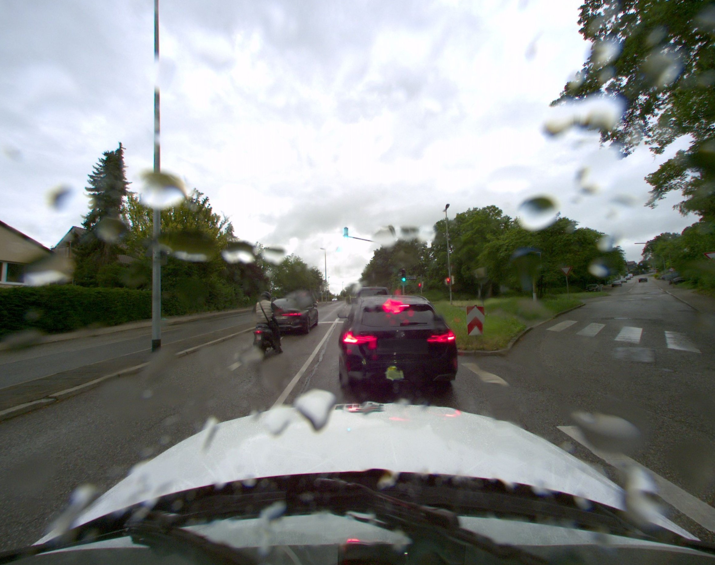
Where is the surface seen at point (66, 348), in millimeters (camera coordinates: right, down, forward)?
(-10224, 2280, 10263)

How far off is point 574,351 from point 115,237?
32682 millimetres

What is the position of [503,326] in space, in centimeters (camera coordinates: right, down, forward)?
(458, 136, 925)

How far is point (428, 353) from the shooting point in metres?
4.26

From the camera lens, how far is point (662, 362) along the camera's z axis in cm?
581

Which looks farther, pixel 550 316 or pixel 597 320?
pixel 550 316

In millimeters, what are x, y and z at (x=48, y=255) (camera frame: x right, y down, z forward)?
(-21969, -1867, 21017)

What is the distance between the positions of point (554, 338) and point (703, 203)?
4876 centimetres

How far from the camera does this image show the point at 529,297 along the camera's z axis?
19701 mm

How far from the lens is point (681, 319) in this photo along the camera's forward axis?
39.0 ft

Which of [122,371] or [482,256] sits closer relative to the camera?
[122,371]

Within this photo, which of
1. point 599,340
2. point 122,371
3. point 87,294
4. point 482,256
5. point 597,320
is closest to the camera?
point 122,371

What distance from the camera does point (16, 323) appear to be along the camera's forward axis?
12338 millimetres

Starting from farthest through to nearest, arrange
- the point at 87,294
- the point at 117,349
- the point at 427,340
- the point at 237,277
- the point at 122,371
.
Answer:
the point at 237,277
the point at 87,294
the point at 117,349
the point at 122,371
the point at 427,340

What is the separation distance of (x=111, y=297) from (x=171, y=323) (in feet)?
12.4

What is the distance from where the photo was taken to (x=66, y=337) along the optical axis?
13.3 meters

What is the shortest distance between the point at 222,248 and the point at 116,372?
2509 cm

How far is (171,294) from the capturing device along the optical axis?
76.4ft

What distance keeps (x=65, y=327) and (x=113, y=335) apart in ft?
9.06

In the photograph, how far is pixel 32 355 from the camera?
9.07 m

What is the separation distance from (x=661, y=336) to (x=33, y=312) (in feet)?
77.3

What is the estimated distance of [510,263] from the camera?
18223mm

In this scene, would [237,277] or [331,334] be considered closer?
[331,334]
